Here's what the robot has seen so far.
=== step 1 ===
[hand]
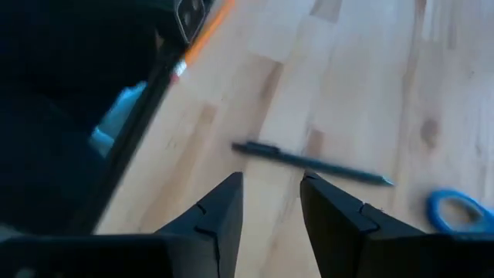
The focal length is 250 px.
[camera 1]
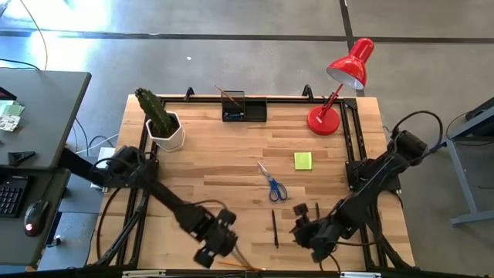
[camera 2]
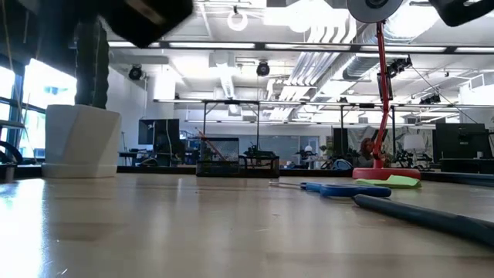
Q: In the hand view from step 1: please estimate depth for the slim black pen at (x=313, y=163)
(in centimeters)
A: approx. 21.9 cm
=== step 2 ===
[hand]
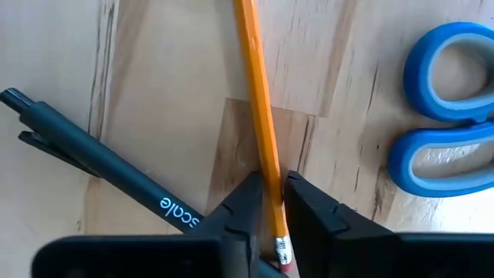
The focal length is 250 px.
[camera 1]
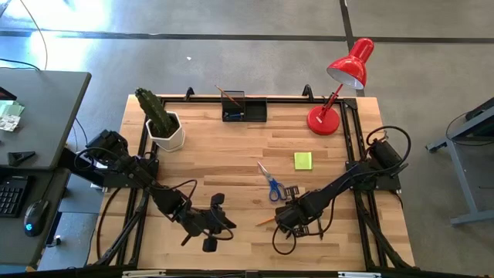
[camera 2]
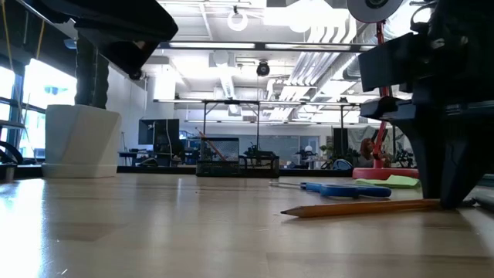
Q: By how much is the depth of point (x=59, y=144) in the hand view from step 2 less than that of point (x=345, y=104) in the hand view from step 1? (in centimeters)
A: 15.8 cm
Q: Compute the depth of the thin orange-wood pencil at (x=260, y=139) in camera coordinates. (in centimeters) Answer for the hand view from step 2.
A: approx. 9.3 cm
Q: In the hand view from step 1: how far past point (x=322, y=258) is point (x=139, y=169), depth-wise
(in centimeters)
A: approx. 12.7 cm
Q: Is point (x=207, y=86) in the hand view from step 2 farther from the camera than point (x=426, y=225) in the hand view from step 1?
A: no
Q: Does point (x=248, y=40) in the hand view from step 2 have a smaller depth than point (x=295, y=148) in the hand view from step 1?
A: yes
